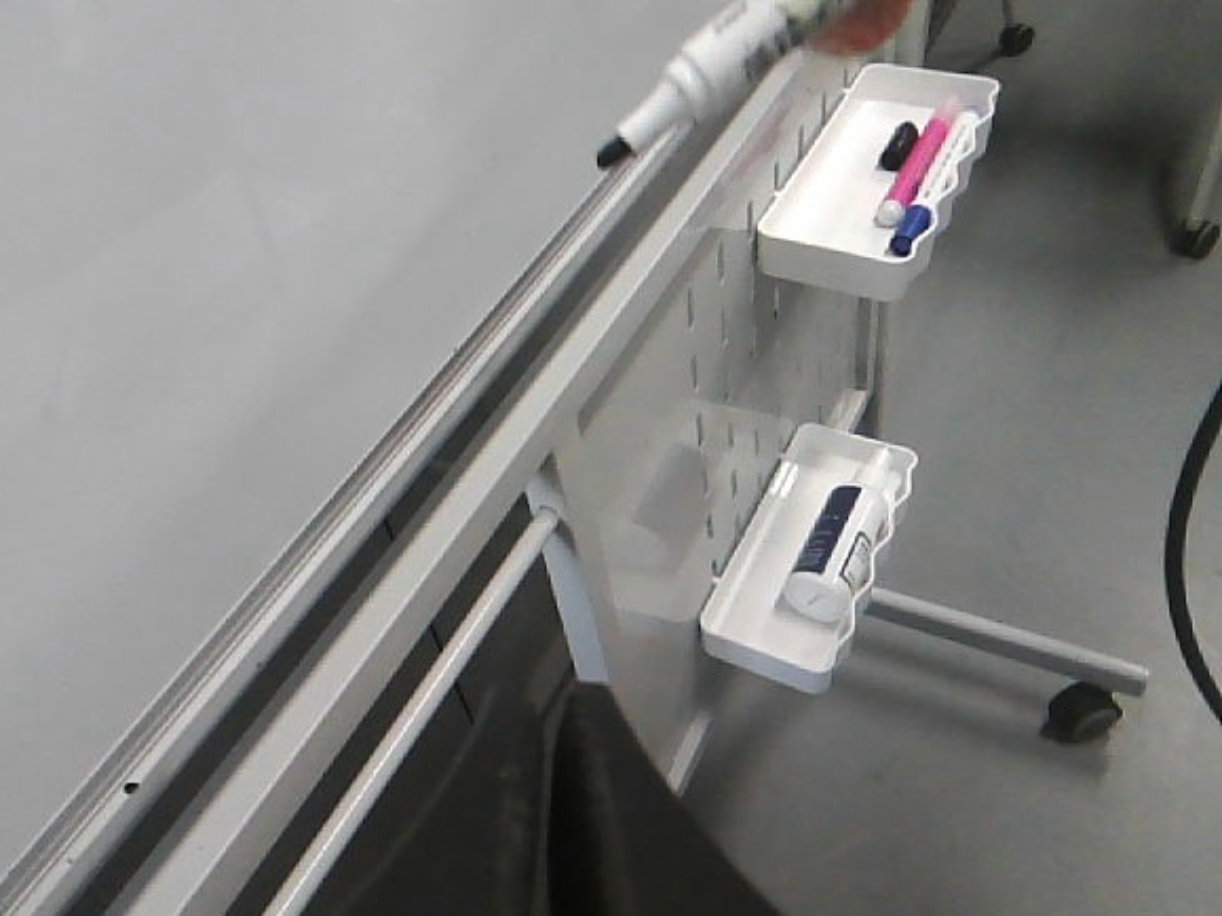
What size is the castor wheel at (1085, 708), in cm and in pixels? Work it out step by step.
Physical size ≈ 6.3 cm
Edge pixels: (1074, 743), (1093, 685)
Size in the image = sqrt((1093 - 1074)^2 + (743 - 685)^2) = 61 px
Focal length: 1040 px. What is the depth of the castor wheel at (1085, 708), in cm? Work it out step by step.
Distance = focal length * physical size / size in the image = 1040 * 6.3 / 61 = 107.4 cm
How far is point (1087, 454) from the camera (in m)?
1.299
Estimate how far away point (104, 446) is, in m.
0.213
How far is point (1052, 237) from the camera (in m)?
1.590
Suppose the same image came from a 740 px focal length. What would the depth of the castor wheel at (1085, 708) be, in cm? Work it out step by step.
Distance = focal length * physical size / size in the image = 740 * 6.3 / 61 = 76.4 cm
